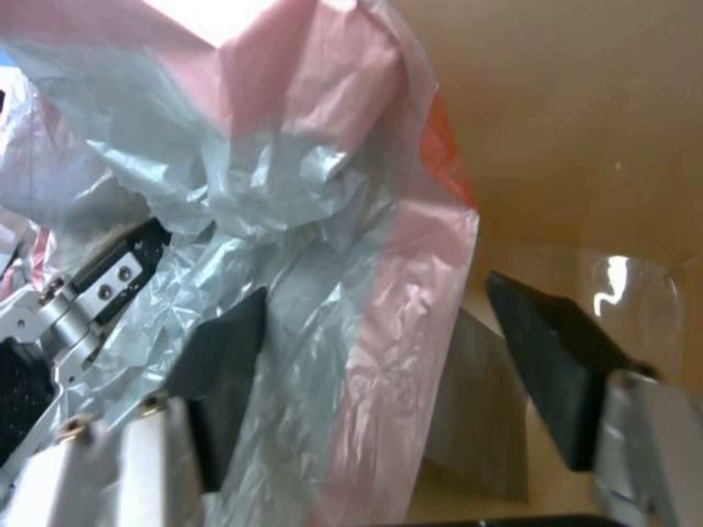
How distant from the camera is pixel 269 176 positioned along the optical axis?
106 millimetres

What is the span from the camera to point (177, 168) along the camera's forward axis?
12.4 centimetres

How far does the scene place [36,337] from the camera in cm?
14.2

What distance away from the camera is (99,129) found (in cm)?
11.8

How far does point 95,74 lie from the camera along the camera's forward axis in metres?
0.104

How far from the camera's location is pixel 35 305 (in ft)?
0.474

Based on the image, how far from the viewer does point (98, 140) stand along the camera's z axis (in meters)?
0.120

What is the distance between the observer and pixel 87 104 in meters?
0.112

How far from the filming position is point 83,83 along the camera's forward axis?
0.349ft

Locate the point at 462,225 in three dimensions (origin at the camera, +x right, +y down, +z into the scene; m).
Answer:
(0.039, -0.010, 0.125)
